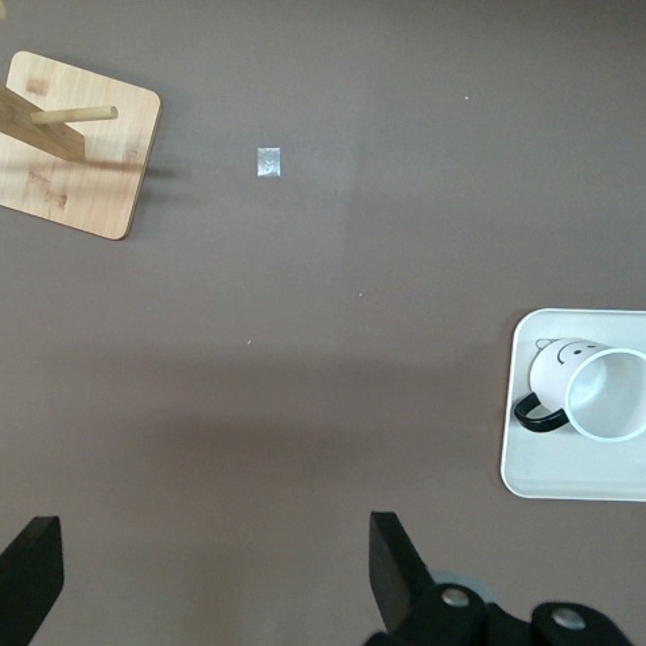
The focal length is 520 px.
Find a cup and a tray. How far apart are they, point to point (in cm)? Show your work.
Cup: at (599, 389), depth ≈ 57.2 cm
Tray: at (560, 463), depth ≈ 59.6 cm
Gap in the image plane ≈ 9.3 cm
Depth gap = 59.6 - 57.2 = 2.4 cm
Distance = sqrt(gap in the image plane^2 + depth gap^2) = sqrt(9.3^2 + 2.4^2) = 9.6 cm
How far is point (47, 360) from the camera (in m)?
0.592
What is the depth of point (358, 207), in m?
0.559
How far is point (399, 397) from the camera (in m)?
0.590
